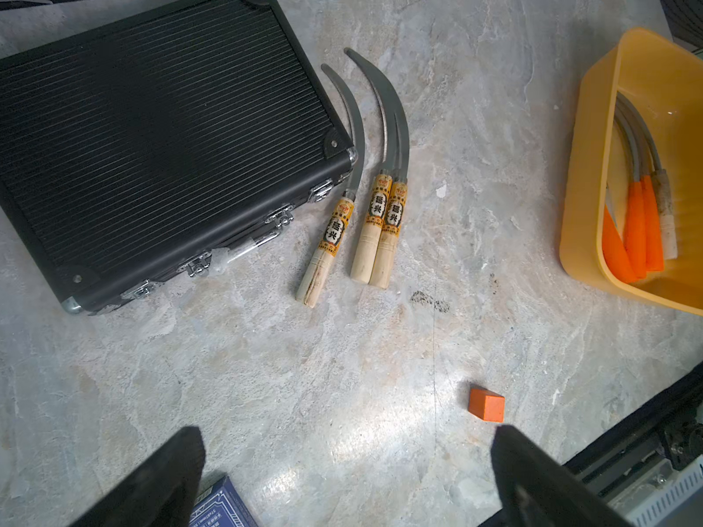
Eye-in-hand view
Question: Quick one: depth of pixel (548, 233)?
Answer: Approx. 0.45 m

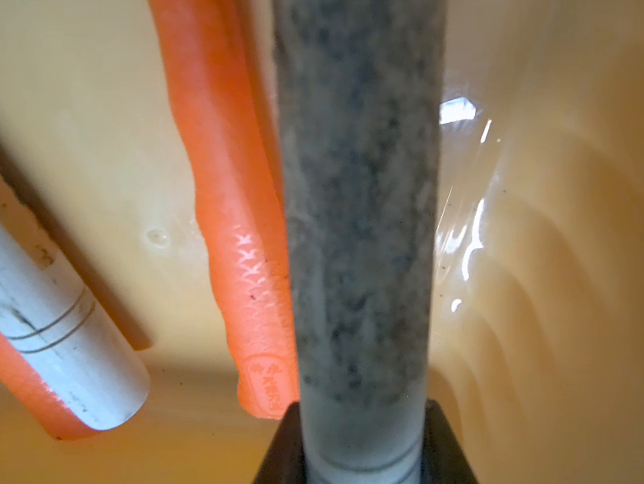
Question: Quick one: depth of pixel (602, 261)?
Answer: Approx. 0.08 m

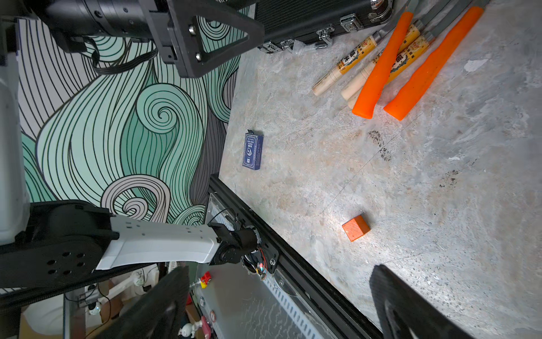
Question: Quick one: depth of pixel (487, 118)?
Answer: Approx. 0.23 m

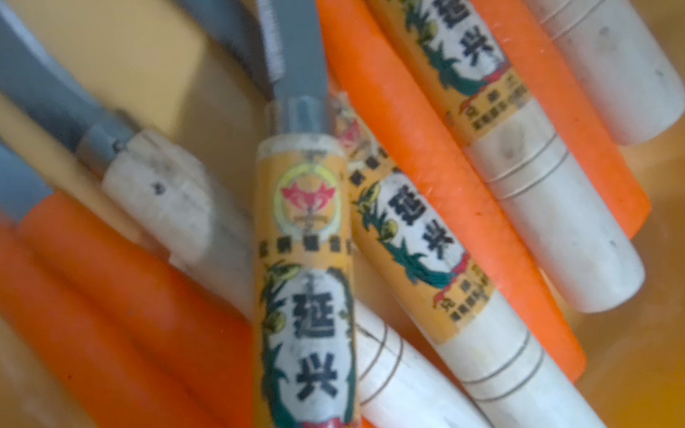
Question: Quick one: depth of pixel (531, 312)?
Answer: Approx. 0.14 m

